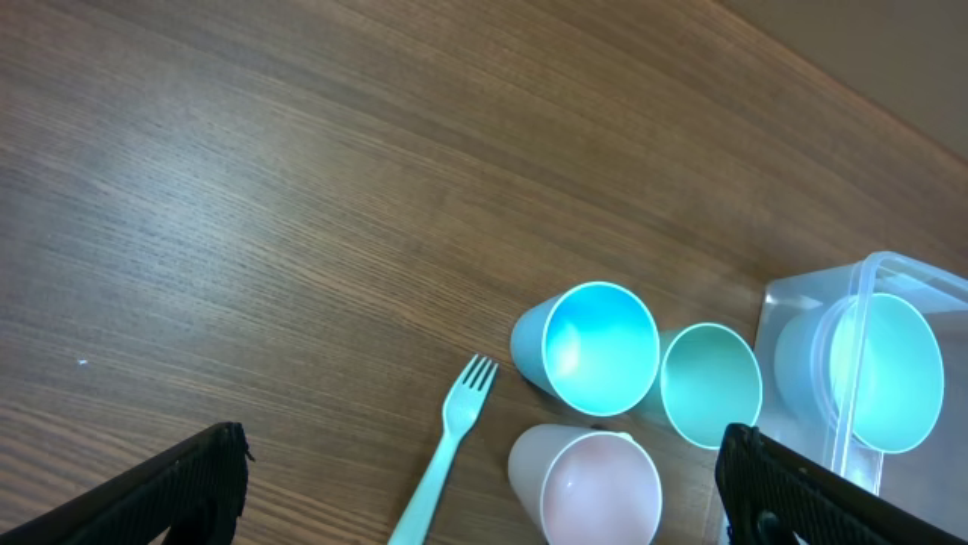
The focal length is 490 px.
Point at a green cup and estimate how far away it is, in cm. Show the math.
Pixel: (704, 395)
Edges: (687, 439), (725, 327)
Size in pixels = sqrt((725 - 687)^2 + (439 - 327)^2) = 118 px
True size: about 7.4 cm
Depth = focal length * true size / size in pixels = 490 * 7.4 / 118 = 30.7 cm
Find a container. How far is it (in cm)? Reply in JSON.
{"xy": [811, 333], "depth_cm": 35.8}
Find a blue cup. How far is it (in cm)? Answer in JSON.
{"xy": [586, 335], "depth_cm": 35.2}
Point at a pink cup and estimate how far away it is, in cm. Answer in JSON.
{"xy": [583, 474], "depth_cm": 29.2}
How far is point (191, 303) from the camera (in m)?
0.298
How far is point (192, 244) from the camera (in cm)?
30.2
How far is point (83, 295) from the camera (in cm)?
28.2
